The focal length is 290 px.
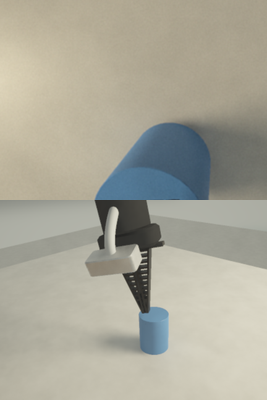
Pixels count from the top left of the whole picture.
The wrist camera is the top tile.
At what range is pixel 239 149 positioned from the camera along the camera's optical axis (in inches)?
7.11

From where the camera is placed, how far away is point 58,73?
0.206 meters

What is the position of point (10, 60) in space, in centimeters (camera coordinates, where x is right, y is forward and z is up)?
(-8.8, 21.5, 2.9)

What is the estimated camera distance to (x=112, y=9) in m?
0.186

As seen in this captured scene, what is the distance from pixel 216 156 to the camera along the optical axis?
186 millimetres

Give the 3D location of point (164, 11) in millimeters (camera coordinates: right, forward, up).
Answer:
(19, 177, 55)

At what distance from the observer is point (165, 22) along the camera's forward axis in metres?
0.178

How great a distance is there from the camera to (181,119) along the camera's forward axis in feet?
0.615

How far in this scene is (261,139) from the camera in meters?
0.175

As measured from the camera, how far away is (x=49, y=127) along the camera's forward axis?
0.217m
